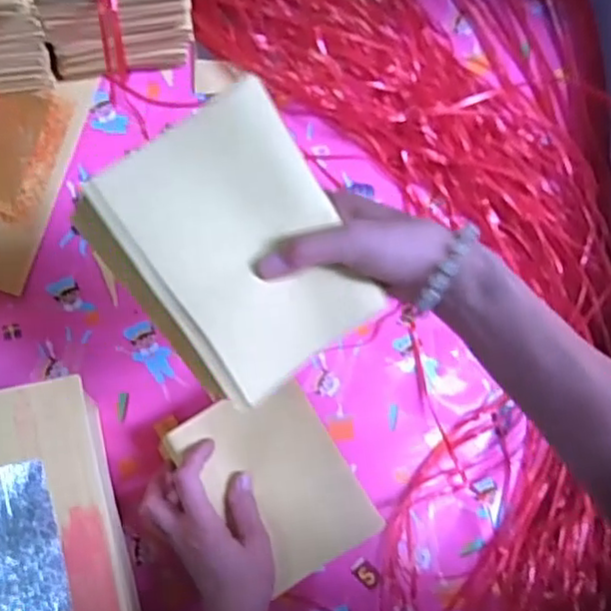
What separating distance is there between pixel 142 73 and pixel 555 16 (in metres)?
0.412

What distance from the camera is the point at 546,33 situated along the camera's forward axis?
72.5 cm

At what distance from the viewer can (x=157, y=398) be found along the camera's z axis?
23.05 inches

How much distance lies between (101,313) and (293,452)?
219 mm

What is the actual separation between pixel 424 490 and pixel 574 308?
0.210 meters

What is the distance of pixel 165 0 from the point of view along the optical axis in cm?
54.8

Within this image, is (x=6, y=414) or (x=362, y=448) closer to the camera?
(x=6, y=414)

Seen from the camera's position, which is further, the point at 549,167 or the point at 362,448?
the point at 549,167

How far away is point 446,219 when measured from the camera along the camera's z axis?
0.664 m

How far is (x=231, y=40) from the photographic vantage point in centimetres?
64.8

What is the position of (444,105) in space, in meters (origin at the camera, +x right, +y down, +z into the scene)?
(0.127, -0.183, 0.668)

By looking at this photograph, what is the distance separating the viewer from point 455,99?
67.6 centimetres

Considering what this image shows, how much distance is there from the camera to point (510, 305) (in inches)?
15.51

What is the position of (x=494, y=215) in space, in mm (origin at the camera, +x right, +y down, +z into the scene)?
(173, -80, 656)

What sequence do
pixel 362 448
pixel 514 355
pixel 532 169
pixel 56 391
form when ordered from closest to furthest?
pixel 514 355 < pixel 56 391 < pixel 362 448 < pixel 532 169

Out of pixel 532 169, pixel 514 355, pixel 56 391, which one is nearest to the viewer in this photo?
pixel 514 355

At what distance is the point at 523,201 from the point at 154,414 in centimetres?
39.0

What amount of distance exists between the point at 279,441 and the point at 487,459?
0.213 m

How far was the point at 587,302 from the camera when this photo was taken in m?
0.633

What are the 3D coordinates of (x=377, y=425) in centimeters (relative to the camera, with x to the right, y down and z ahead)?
(6.6, 11.3, 61.9)

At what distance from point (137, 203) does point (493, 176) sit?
398mm

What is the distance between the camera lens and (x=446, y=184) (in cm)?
66.1

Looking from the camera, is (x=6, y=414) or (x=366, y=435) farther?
(x=366, y=435)
